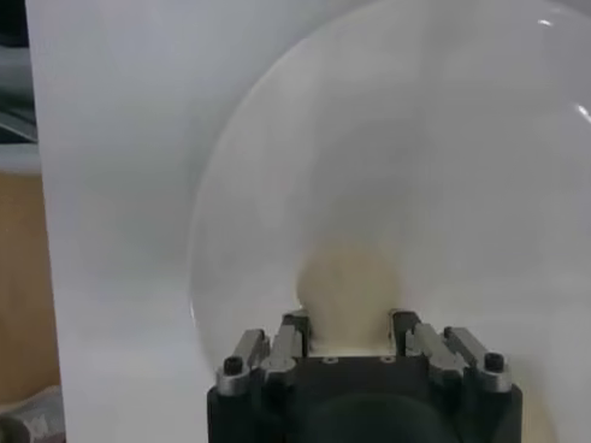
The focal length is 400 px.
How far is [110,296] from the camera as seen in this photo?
0.25 metres

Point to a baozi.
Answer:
[348, 287]

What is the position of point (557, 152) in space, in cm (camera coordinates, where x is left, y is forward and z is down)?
(-15.7, 22.4, -4.2)

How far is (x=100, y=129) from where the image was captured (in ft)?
0.81

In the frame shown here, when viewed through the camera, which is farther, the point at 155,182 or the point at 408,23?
the point at 155,182

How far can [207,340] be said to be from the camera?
0.806 feet

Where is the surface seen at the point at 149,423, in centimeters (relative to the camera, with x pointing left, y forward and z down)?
(9.2, 25.6, 12.8)

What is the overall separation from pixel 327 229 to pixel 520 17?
0.16 m

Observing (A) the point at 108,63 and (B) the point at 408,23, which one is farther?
(A) the point at 108,63

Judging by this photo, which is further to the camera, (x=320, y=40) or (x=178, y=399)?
(x=178, y=399)

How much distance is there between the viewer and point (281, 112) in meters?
0.23

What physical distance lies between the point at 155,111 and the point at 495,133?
20.1 cm

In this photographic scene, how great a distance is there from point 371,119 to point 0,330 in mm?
1117

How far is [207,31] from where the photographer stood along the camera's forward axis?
23.7cm

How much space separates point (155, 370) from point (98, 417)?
4.8 cm

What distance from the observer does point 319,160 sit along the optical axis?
0.765 feet

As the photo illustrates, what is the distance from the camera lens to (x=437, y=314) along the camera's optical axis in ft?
0.78

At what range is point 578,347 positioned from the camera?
0.23 m
